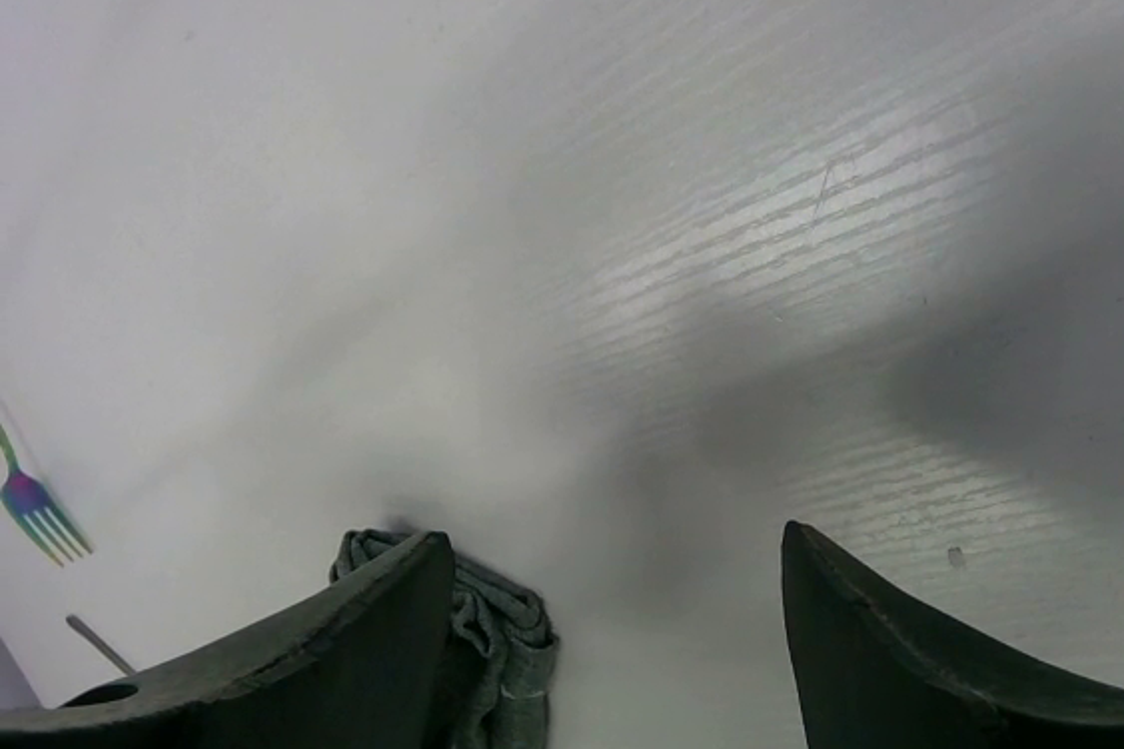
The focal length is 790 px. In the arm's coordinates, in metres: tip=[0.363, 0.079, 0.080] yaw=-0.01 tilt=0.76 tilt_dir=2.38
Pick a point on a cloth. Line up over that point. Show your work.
Cloth: pixel (502, 658)
Spot straight below the gripper: (749, 452)
Error right in the picture ≈ -0.077 m
Error up in the picture ≈ -0.084 m
Picture right, in the arm's axes = (cos(yaw), sin(yaw)) = (cos(-0.01), sin(-0.01)) = (1.000, -0.010)
Picture up, in the arm's axes = (-sin(yaw), cos(yaw)) = (0.010, 1.000)
Move = error right · picture right + error up · picture up = -0.077 · (1.000, -0.010) + (-0.084) · (0.010, 1.000) = (-0.078, -0.083) m
Target = tip + move = (0.363, 0.079) + (-0.078, -0.083) = (0.285, -0.004) m
Distance to move = √((-0.078)² + (-0.083)²) = 0.114 m
Lined up before the move (within 0.02 m)? 0.114 ≥ 0.02, so no
